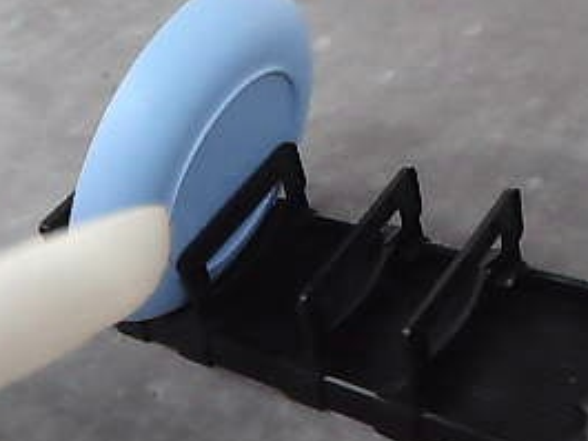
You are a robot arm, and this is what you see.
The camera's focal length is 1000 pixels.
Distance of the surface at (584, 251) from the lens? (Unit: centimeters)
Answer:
Close to 55.5 cm.
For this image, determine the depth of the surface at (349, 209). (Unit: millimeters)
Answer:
About 631 mm.
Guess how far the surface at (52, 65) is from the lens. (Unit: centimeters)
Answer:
About 87.5 cm from the camera.
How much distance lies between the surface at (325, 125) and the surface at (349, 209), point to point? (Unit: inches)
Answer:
About 3.7 in, straight-line.
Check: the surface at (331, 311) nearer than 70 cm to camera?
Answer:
Yes.
